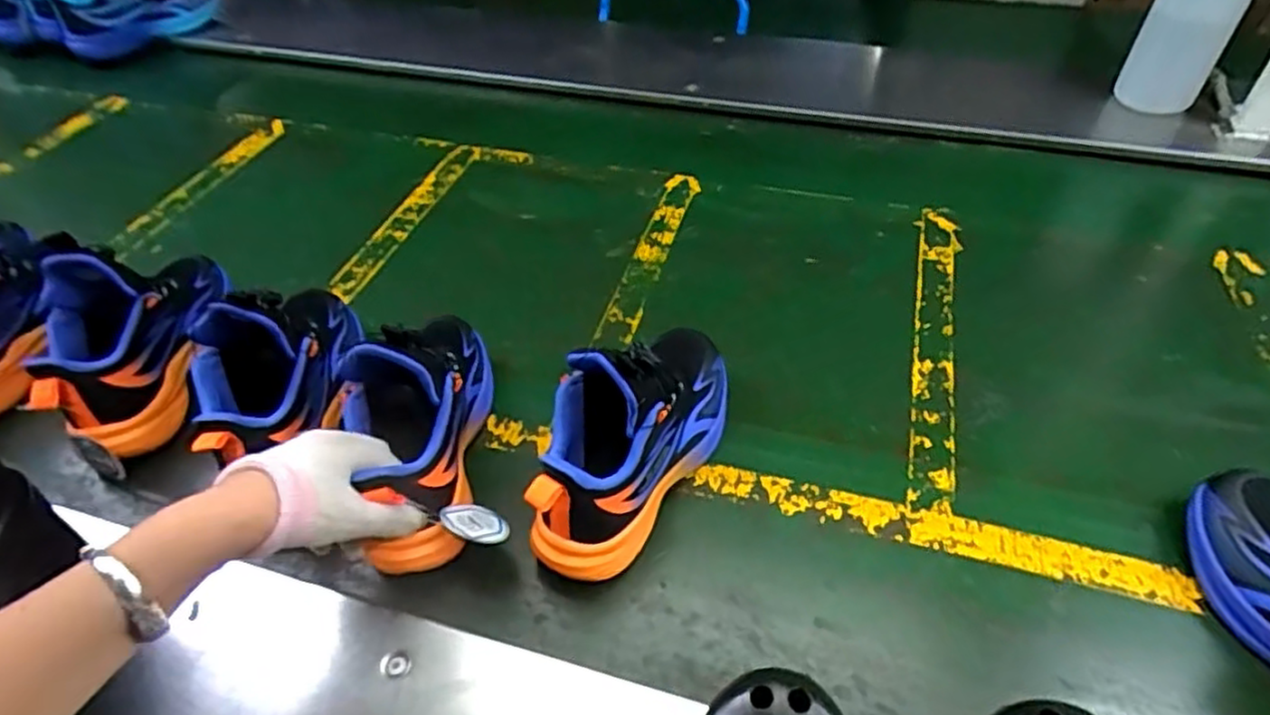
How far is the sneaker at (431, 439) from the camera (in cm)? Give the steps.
Opposite edges: (415, 327), (415, 573)
Real span across the view ~ 18.9 cm
Span in pixels = 573 - 327 = 246 px
Focal length ~ 710 px
Distance from the camera = focal length * real span / span in pixels = 710 * 18.9 / 246 = 54.5 cm
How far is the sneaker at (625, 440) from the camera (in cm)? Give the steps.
Opposite edges: (675, 328), (594, 582)
Real span across the view ~ 20.1 cm
Span in pixels = sqrt((675 - 594)**2 + (582 - 328)**2) = 267 px
Distance from the camera = focal length * real span / span in pixels = 710 * 20.1 / 267 = 53.4 cm
